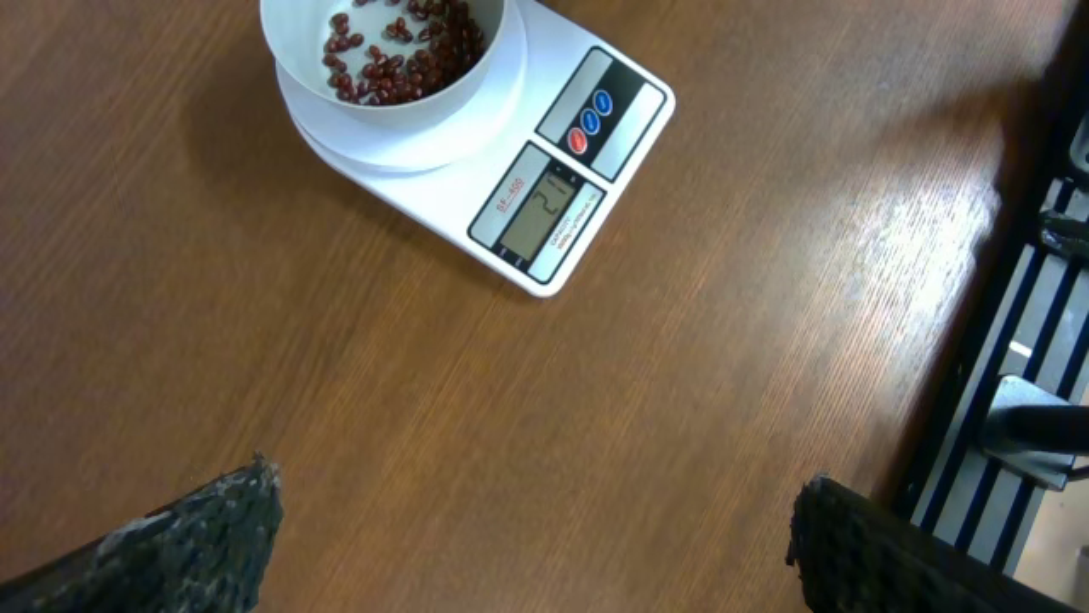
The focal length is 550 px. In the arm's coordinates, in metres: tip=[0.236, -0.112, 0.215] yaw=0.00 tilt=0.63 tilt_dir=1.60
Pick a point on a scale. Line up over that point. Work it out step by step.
Scale: at (507, 176)
Spot straight below the gripper: (550, 435)
Offset right in the image ~ -0.027 m
Offset up in the image ~ 0.147 m
Image right, in the arm's axes = (cos(yaw), sin(yaw)) = (cos(0.00), sin(0.00)) = (1.000, 0.000)
Image up, in the arm's axes = (-sin(yaw), cos(yaw)) = (0.000, 1.000)
Move = offset right * image right + offset up * image up = -0.027 * (1.000, 0.000) + 0.147 * (0.000, 1.000) = (-0.027, 0.147) m
Goal = tip + move = (0.236, -0.112) + (-0.027, 0.147) = (0.209, 0.035) m
Distance to move = sqrt((-0.027)**2 + 0.147**2) = 0.149 m
Lined up already (within 0.02 m)? 0.149 >= 0.02, so no
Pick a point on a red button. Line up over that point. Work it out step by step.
Red button: at (575, 137)
Spot straight below the gripper: (550, 435)
Offset right in the image ~ 0.013 m
Offset up in the image ~ 0.174 m
Image right, in the arm's axes = (cos(yaw), sin(yaw)) = (cos(0.00), sin(0.00)) = (1.000, 0.000)
Image up, in the arm's axes = (-sin(yaw), cos(yaw)) = (0.000, 1.000)
Move = offset right * image right + offset up * image up = 0.013 * (1.000, 0.000) + 0.174 * (0.000, 1.000) = (0.013, 0.174) m
Goal = tip + move = (0.236, -0.112) + (0.013, 0.174) = (0.249, 0.062) m
Distance to move = sqrt(0.013**2 + 0.174**2) = 0.174 m
Lined up already (within 0.02 m)? 0.174 >= 0.02, so no
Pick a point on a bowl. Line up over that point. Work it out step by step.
Bowl: at (296, 26)
Spot straight below the gripper: (550, 435)
Offset right in the image ~ -0.135 m
Offset up in the image ~ 0.209 m
Image right, in the arm's axes = (cos(yaw), sin(yaw)) = (cos(0.00), sin(0.00)) = (1.000, 0.000)
Image up, in the arm's axes = (-sin(yaw), cos(yaw)) = (0.000, 1.000)
Move = offset right * image right + offset up * image up = -0.135 * (1.000, 0.000) + 0.209 * (0.000, 1.000) = (-0.135, 0.209) m
Goal = tip + move = (0.236, -0.112) + (-0.135, 0.209) = (0.101, 0.097) m
Distance to move = sqrt((-0.135)**2 + 0.209**2) = 0.249 m
Lined up already (within 0.02 m)? 0.249 >= 0.02, so no
